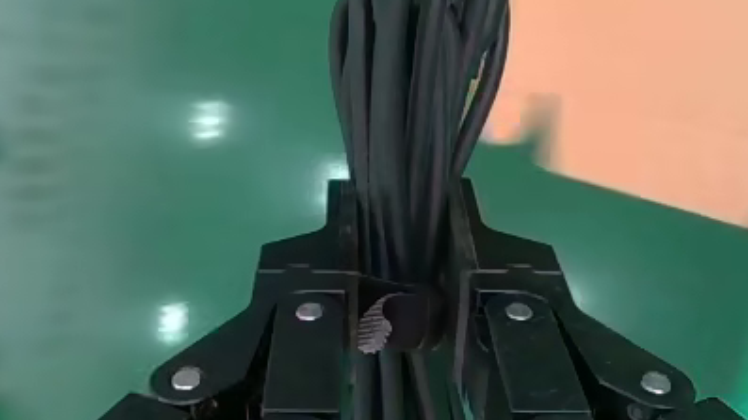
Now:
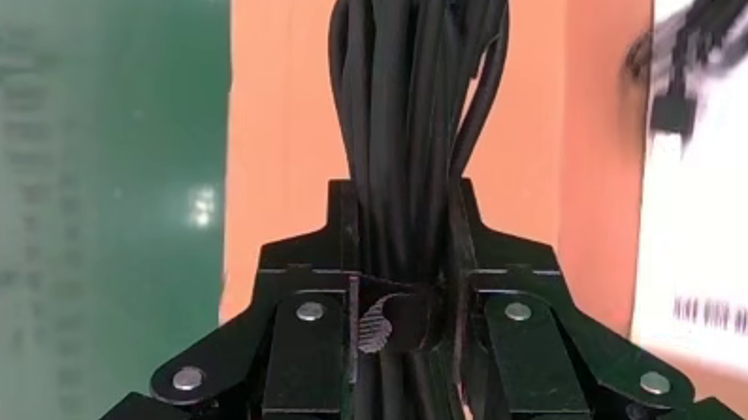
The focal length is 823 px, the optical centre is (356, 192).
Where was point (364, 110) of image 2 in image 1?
on the gripper
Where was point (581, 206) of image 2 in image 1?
out of view
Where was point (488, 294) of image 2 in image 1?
on the gripper
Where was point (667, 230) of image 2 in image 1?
out of view
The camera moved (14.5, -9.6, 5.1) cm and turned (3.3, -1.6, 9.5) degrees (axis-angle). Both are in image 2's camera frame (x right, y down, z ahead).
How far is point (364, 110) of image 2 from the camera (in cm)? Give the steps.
Same point in image 1: it moves with the camera, so can't triangulate
Estimated depth ≈ 15.3 cm
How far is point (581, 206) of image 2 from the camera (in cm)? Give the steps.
Same point in image 1: out of view, so can't triangulate
Estimated depth ≈ 32.5 cm
